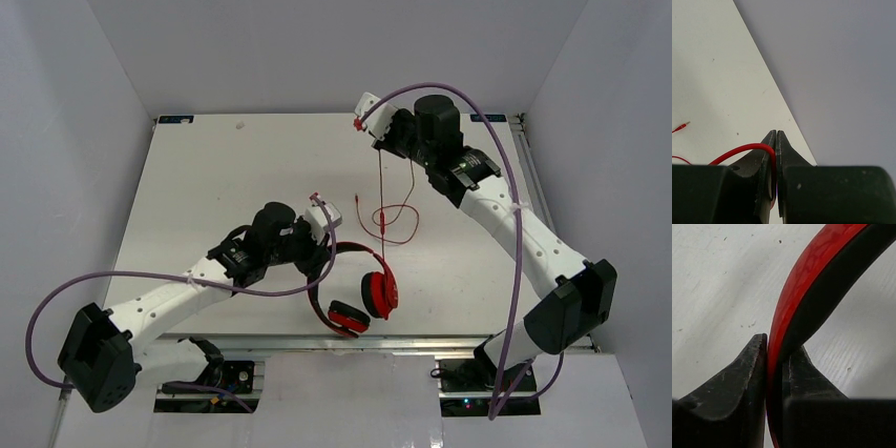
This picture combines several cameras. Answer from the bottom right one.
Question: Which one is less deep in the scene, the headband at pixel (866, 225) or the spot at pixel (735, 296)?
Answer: The headband at pixel (866, 225).

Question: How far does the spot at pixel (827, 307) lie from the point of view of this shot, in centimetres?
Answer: About 10.5 centimetres.

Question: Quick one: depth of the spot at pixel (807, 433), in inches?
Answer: About 1.3 inches.

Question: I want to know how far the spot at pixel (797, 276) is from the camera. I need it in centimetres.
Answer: About 10.5 centimetres.

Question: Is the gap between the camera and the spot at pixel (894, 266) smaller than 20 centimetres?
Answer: No.

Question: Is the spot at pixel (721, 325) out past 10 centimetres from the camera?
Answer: Yes.

